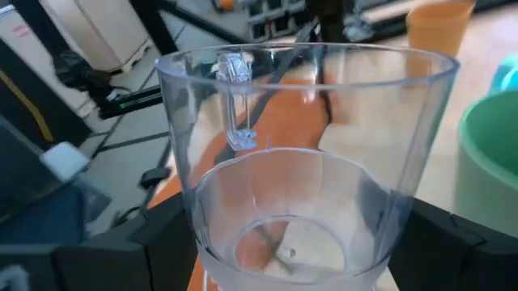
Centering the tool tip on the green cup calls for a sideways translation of 11 centimeters to the right.
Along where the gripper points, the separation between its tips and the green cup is 2 centimeters.
